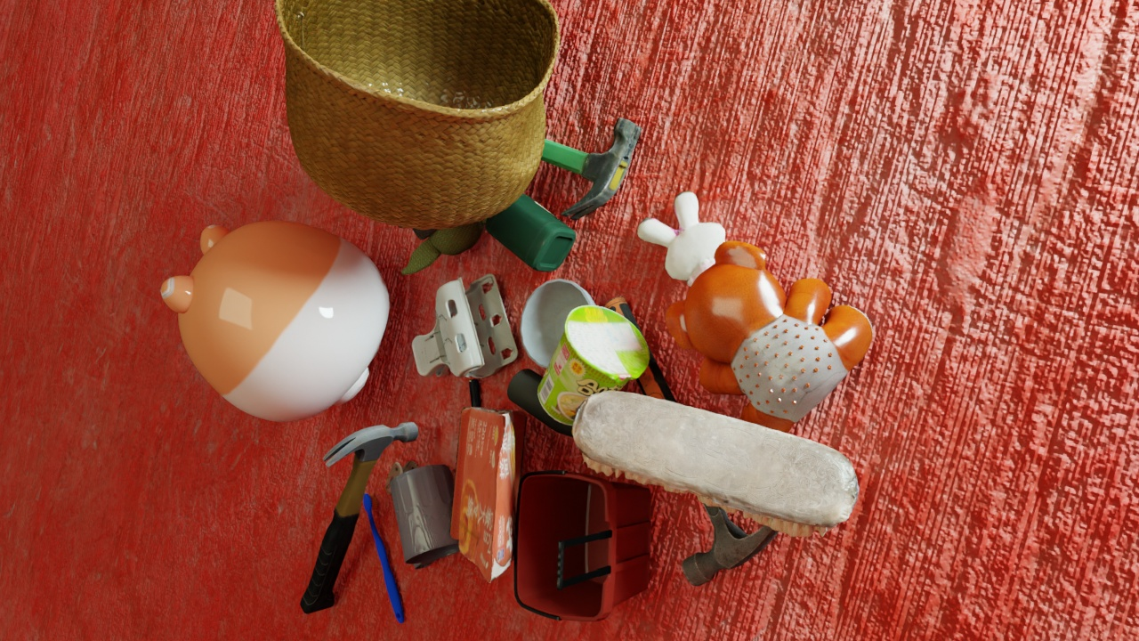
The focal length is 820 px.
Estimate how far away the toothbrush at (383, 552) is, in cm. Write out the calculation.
Edges: (364, 493), (402, 623)
Real size parallel to the image plane ≈ 18.6 cm
Size in pixels = √((402 - 364)² + (623 - 493)²) = 135 px
Depth = focal length × real size / size in pixels = 820 × 18.6 / 135 = 113.0 cm
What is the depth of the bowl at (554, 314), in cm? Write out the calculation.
Edges: (578, 284), (525, 352)
Real size parallel to the image plane ≈ 10.2 cm
Size in pixels = √((578 - 525)² + (352 - 284)²) = 86 px
Depth = focal length × real size / size in pixels = 820 × 10.2 / 86 = 97.3 cm
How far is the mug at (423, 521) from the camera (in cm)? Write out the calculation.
Edges: (411, 461), (420, 568)
Real size parallel to the image plane ≈ 13.7 cm
Size in pixels = √((420 - 411)² + (568 - 461)²) = 107 px
Depth = focal length × real size / size in pixels = 820 × 13.7 / 107 = 105.0 cm
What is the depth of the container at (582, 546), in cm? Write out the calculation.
Edges: (581, 474), (581, 621)
Real size parallel to the image plane ≈ 14.9 cm
Size in pixels = 621 - 474 = 147 px
Depth = focal length × real size / size in pixels = 820 × 14.9 / 147 = 83.1 cm
